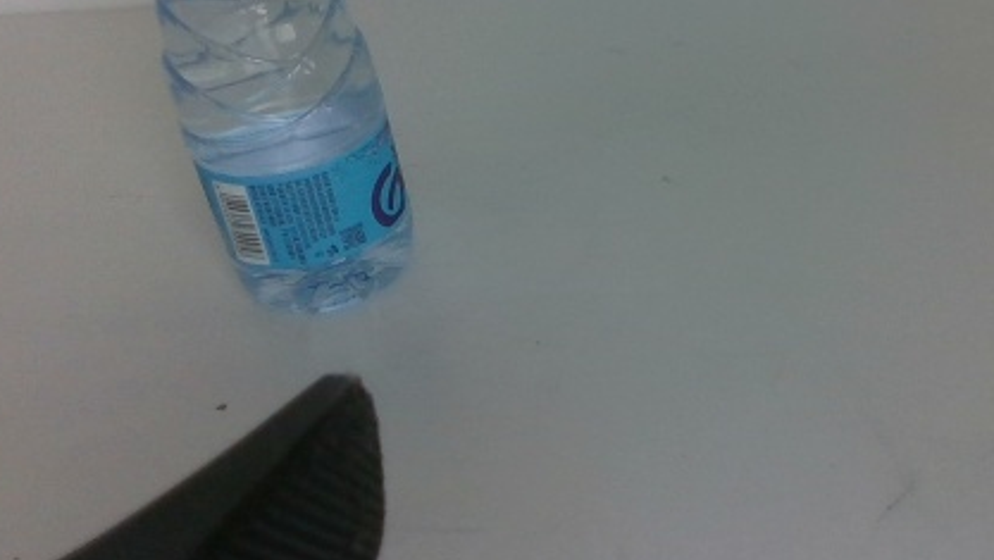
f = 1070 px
Q: how far in front of the tool tip is the bottle at [265, 53], along the approach
A. 0.225m
B. 0.473m
C. 0.326m
A: A
Q: Gripper needs to go left or right to reach the bottle at [265, 53]?
A. right
B. left
A: B
